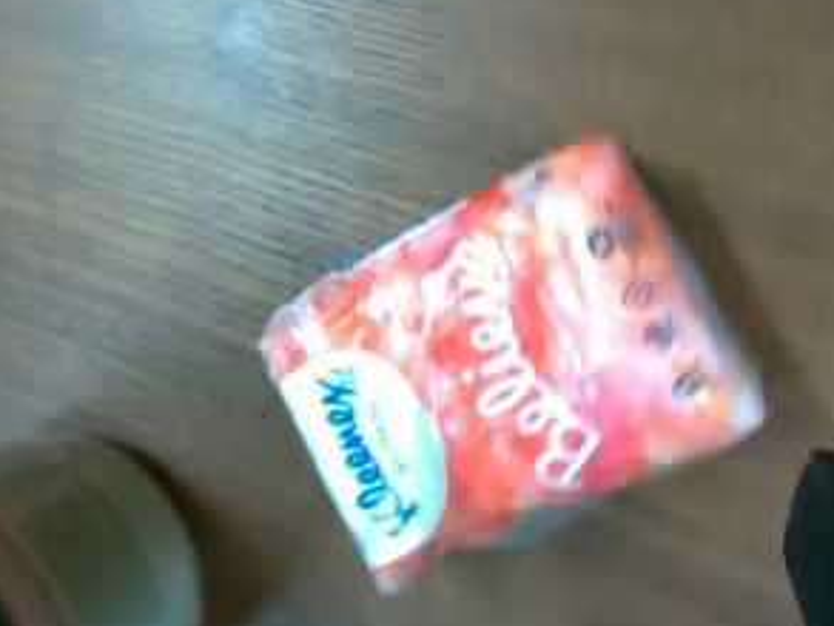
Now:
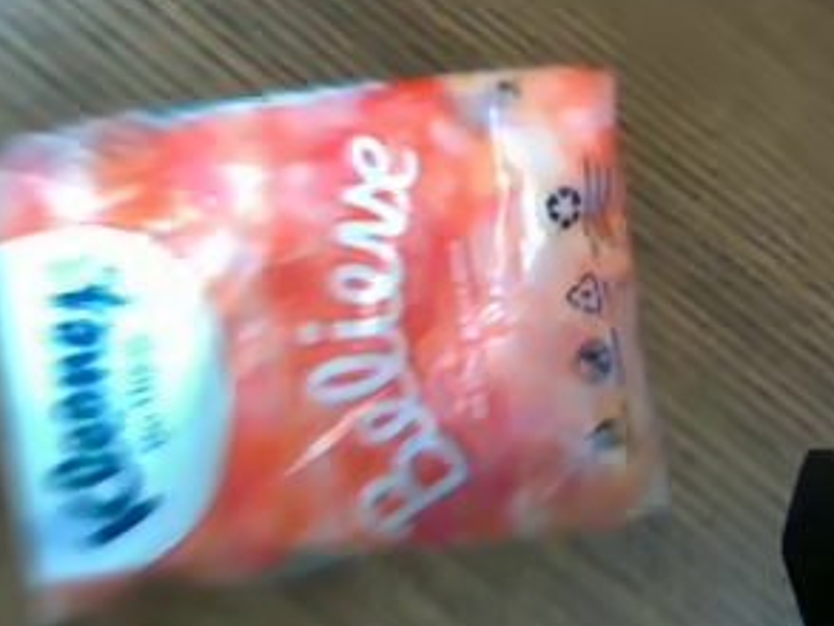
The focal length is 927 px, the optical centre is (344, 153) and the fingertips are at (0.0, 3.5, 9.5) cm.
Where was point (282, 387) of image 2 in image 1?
[464, 413]
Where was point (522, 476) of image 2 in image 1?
[641, 427]
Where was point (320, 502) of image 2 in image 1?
[514, 478]
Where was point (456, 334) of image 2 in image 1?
[561, 348]
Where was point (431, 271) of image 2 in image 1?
[530, 313]
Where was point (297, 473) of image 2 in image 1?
[493, 464]
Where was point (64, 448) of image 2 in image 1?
[357, 486]
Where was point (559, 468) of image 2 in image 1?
[664, 414]
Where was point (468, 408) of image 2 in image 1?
[585, 393]
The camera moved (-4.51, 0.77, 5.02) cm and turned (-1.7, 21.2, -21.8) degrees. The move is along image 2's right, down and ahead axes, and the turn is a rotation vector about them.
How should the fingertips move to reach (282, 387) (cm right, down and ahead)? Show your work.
Match in image 1: (464, 413)
Lens distortion: small
Without the rotation = (464, 413) rotated by (1.7, -21.2, 21.8) degrees = (19, 354)
Shift in x = 19 - 282 = -263 px
Pixels from centre = 19 - 344 = -325 px
Depth = (focal length × move right - pixels from centre × move ahead) / shift = (927 × (-4.51) - (-325) × 5.02) / (-263) = (-4180.77 - (-1631.5)) / (-263) = -2549.27 / (-263) = 9.7 cm
Right of the camera = (x - centre x) × depth / focal length = (282 - 344) × 9.7 / 927 = -0.6 cm
Down from the camera = (y - centre y) × depth / focal length = (387 - 153) × 9.7 / 927 = 2.4 cm
Offset = (right, down, depth) - fingertips = (-0.6, 2.4, 9.7) - (0.0, 3.5, 9.5) = (-0.6, -1.1, 0.2) cm
Is that point where the fingertips would close? maybe
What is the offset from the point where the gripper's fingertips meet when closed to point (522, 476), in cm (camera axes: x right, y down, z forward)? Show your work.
Match in image 1: (641, 427)
Lens distortion: small
Without the rotation = (641, 427) rotated by (1.7, -21.2, 21.8) degrees = (183, 414)
Shift in x = 183 - 522 = -339 px
Pixels from centre = 183 - 344 = -161 px
Depth = (focal length × move right - pixels from centre × move ahead) / shift = (927 × (-4.51) - (-161) × 5.02) / (-339) = (-4180.77 - (-808.22)) / (-339) = -3372.55 / (-339) = 9.9 cm
Right of the camera = (x - centre x) × depth / focal length = (522 - 344) × 9.9 / 927 = 1.9 cm
Down from the camera = (y - centre y) × depth / focal length = (476 - 153) × 9.9 / 927 = 3.4 cm
Offset = (right, down, depth) - fingertips = (1.9, 3.4, 9.9) - (0.0, 3.5, 9.5) = (1.9, -0.1, 0.4) cm
Is that point where the fingertips would close? yes
